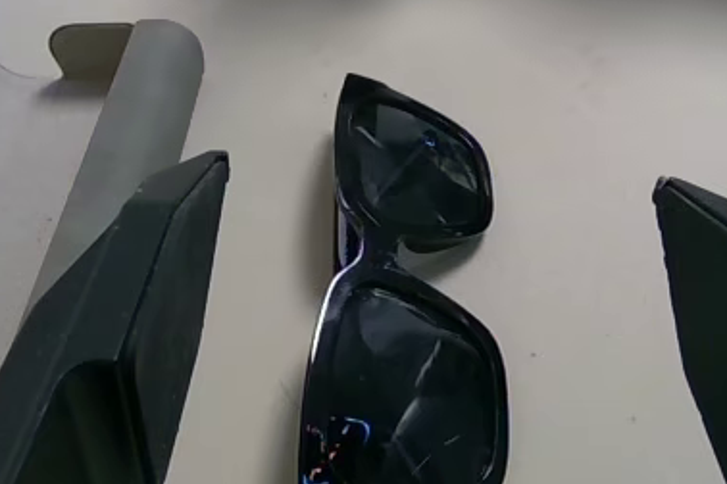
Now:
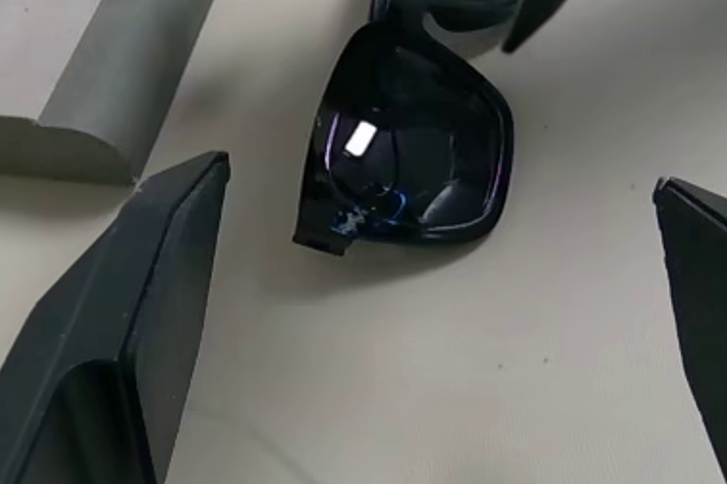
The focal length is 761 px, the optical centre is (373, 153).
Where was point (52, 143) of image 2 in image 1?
out of view
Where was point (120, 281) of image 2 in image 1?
on the gripper
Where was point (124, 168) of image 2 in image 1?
hidden
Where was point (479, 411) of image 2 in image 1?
out of view
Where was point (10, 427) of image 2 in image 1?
on the gripper
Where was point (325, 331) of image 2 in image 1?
out of view
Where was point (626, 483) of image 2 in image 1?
out of view
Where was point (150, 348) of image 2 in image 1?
on the gripper
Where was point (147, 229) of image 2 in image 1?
on the gripper
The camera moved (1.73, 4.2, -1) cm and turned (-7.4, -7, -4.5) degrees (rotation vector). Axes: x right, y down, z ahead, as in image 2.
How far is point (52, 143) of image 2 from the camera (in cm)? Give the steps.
Match in image 1: out of view, so can't triangulate
Depth ≈ 20.9 cm
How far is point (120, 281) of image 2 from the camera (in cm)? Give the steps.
Match in image 1: it moves with the camera, so can't triangulate
Depth ≈ 8.8 cm
